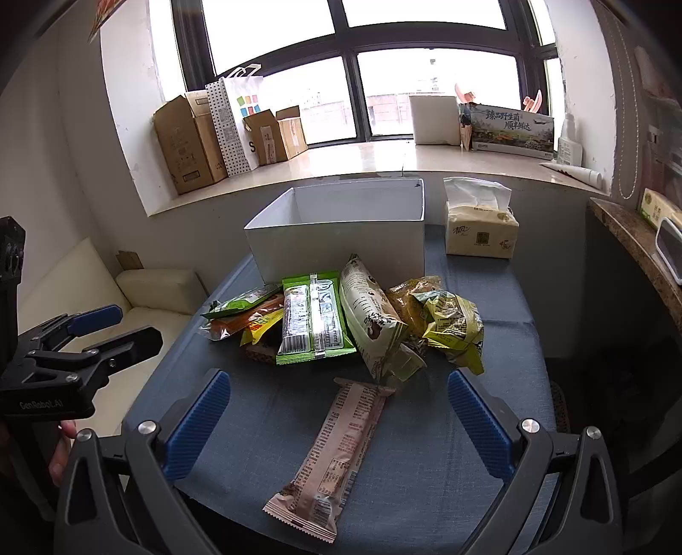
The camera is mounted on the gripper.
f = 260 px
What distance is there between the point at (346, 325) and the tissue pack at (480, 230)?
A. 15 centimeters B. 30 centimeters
B
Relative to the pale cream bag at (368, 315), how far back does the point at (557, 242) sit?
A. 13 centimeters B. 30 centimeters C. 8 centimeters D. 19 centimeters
D
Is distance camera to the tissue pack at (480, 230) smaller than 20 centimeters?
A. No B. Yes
A
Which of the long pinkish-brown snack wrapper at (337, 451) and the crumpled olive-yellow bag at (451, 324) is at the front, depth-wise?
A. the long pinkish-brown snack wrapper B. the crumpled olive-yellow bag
A
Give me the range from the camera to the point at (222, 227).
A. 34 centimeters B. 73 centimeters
B
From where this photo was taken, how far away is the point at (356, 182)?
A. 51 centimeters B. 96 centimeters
A
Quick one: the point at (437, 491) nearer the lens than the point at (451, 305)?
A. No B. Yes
B
